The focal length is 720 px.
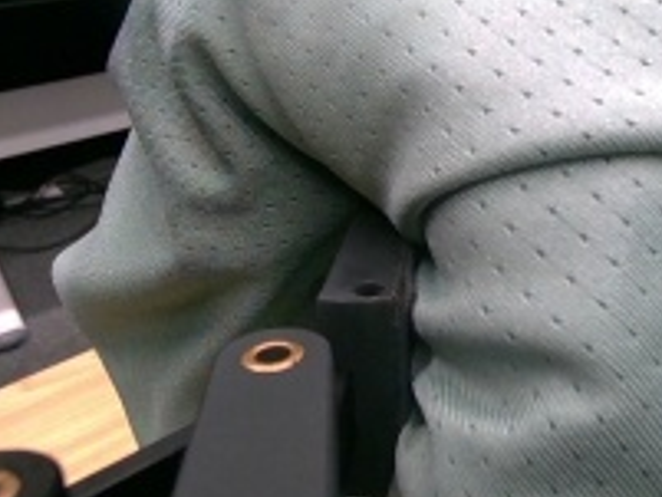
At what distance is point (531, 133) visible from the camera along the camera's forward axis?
0.220 ft

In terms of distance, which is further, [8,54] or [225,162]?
[8,54]

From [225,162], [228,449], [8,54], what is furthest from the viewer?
[8,54]

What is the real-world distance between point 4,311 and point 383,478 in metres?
1.73

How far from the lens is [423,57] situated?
7.2 centimetres

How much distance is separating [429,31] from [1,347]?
1705 millimetres

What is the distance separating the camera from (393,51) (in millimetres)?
73

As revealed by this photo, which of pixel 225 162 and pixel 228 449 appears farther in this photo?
pixel 225 162

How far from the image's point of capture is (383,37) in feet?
0.24

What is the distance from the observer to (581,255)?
0.07 metres

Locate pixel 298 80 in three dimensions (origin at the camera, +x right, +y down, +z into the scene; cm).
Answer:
(-0.3, -1.9, 8.1)

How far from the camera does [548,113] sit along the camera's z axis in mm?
67

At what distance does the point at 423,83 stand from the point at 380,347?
0.03 metres

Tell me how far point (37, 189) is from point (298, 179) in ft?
7.46

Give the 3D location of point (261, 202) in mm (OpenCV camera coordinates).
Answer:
(-8, -6, 95)

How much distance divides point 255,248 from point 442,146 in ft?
0.11

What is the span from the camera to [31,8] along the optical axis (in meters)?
1.77

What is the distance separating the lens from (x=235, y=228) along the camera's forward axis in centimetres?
9.7

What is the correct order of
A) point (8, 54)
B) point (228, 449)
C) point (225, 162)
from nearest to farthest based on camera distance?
point (228, 449) → point (225, 162) → point (8, 54)

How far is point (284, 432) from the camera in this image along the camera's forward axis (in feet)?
0.21

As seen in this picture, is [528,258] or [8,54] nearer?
[528,258]

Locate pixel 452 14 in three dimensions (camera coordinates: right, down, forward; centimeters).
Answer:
(1.2, -2.4, 7.0)
